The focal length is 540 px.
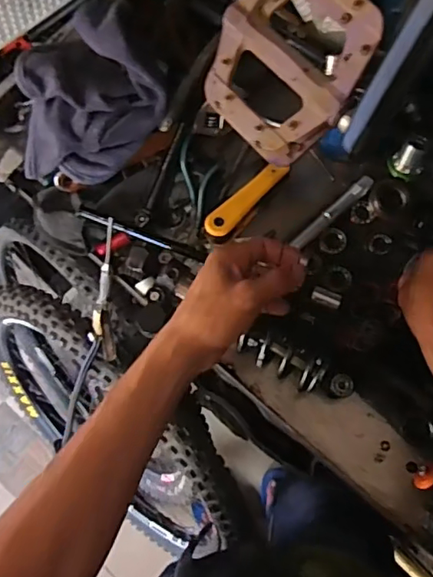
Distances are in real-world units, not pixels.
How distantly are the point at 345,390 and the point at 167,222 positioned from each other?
27.1 cm

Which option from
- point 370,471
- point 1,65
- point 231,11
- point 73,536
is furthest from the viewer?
point 1,65

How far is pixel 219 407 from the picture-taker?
0.894 meters

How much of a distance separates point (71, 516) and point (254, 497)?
102.5 centimetres

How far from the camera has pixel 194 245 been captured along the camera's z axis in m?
0.624

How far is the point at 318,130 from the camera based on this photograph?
1.029 ft

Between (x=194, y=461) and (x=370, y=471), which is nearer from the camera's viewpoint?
(x=370, y=471)

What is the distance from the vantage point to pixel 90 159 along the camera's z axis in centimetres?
58.8

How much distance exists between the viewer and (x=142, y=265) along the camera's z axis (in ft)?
1.971

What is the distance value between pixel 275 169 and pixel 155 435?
32.7cm

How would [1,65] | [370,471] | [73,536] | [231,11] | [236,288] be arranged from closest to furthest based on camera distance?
[231,11] → [73,536] → [236,288] → [370,471] → [1,65]

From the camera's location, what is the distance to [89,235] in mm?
611

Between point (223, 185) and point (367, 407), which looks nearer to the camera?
point (367, 407)

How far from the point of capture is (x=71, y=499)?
0.405 metres

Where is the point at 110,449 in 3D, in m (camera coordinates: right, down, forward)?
(-0.076, 0.117, 0.417)

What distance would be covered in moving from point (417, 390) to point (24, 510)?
0.394 meters

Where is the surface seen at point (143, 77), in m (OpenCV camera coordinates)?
(-0.074, -0.218, 0.554)

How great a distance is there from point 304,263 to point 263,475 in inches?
38.92

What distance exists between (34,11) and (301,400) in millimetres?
507

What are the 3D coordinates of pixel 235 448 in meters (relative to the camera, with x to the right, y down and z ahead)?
(0.050, 0.392, 1.373)

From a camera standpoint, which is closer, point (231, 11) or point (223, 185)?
point (231, 11)

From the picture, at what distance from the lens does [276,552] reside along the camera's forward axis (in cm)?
61.0

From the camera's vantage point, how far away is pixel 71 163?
589 mm
